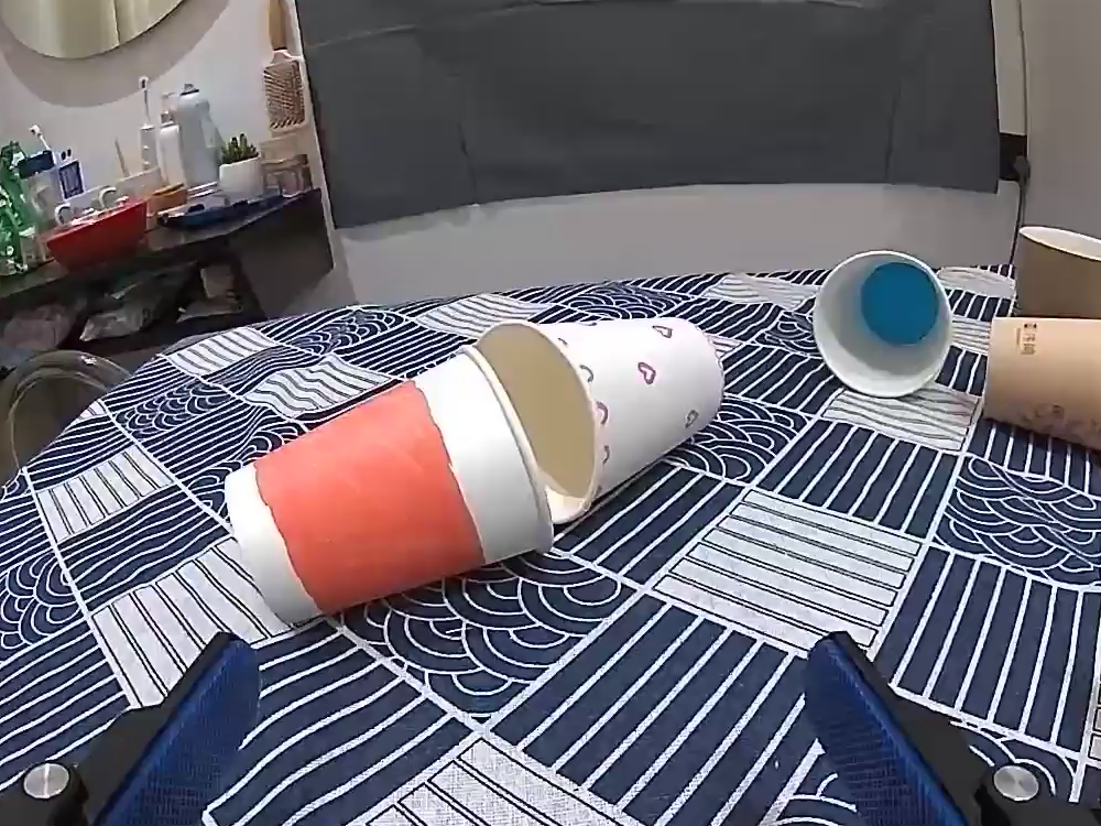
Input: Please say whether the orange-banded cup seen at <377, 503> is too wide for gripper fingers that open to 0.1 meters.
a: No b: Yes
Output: a: No
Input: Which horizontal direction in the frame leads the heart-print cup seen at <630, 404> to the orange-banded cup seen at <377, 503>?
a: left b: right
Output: a: left
